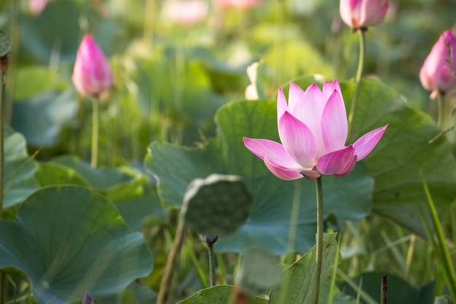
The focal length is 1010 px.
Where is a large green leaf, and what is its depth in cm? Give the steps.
Position in the image: (258, 181)
Endpoints: (151, 144), (359, 219)
Size in pixels = √((359 − 151)² + (219 − 144)²) = 221 px
Actual size ≈ 37.9 cm
Depth = focal length × actual size ÷ size in pixels = 1010 × 37.9 ÷ 221 = 173.2 cm
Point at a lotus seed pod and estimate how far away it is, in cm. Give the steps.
Position in the image: (216, 204)
Endpoints: (183, 214), (250, 194)
Size in pixels = √((250 − 183)² + (214 − 194)²) = 70 px
Actual size ≈ 8.0 cm
Depth = focal length × actual size ÷ size in pixels = 1010 × 8.0 ÷ 70 = 115.4 cm
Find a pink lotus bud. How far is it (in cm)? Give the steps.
Position in the image: (91, 68)
Endpoints: (87, 35), (95, 94)
Size in pixels = √((95 − 87)² + (94 − 35)²) = 60 px
Actual size ≈ 11.7 cm
Depth = focal length × actual size ÷ size in pixels = 1010 × 11.7 ÷ 60 = 196.9 cm
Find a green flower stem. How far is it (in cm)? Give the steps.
Position in the image: (357, 79)
Endpoints: (348, 136), (364, 28)
Size in pixels = √((364 − 348)² + (136 − 28)²) = 109 px
Actual size ≈ 18.4 cm
Depth = focal length × actual size ÷ size in pixels = 1010 × 18.4 ÷ 109 = 170.5 cm
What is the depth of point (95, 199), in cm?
158.9
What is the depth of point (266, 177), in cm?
174.2
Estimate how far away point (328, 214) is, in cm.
168.9
